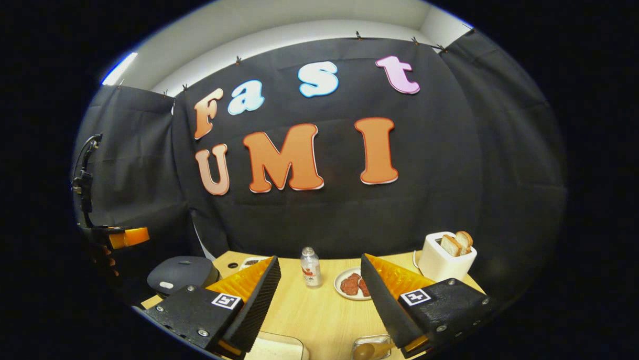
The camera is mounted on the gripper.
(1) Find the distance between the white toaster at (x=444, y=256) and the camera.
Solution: 0.344 m
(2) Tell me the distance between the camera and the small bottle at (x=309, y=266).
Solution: 0.479 m
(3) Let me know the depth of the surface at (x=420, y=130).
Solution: 0.618 m
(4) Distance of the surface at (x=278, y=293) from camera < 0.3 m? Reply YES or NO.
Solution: NO
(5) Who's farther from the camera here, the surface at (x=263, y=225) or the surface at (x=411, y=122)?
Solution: The surface at (x=263, y=225)
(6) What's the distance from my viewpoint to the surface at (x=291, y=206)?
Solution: 0.767 m
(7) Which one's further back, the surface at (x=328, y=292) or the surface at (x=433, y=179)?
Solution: The surface at (x=433, y=179)
